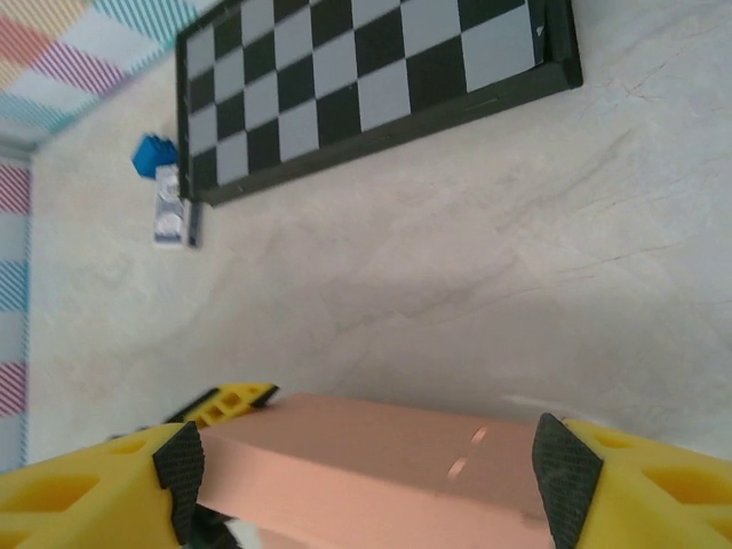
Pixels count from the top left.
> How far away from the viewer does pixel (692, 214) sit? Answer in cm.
Approximately 24.0 centimeters
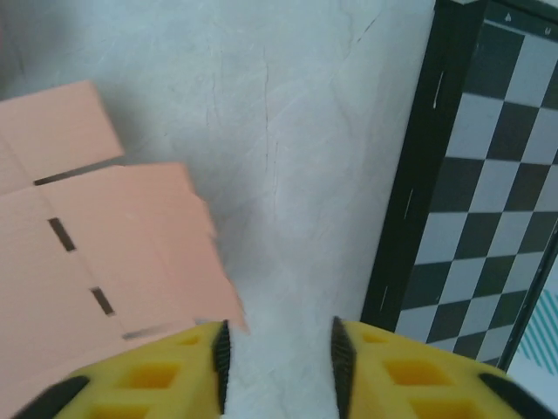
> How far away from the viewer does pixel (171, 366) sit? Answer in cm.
Approximately 6.8 centimeters
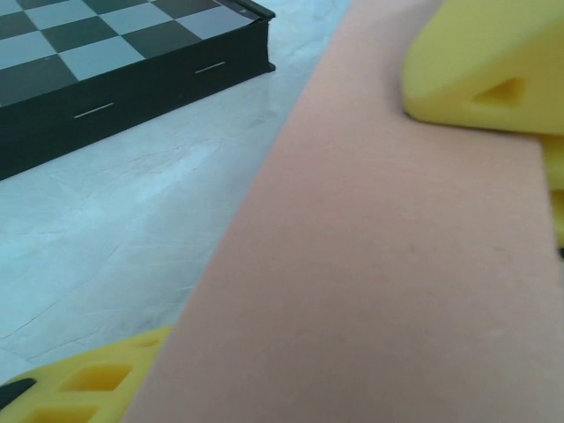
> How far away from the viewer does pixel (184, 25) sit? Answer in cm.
Approximately 23.5 centimeters
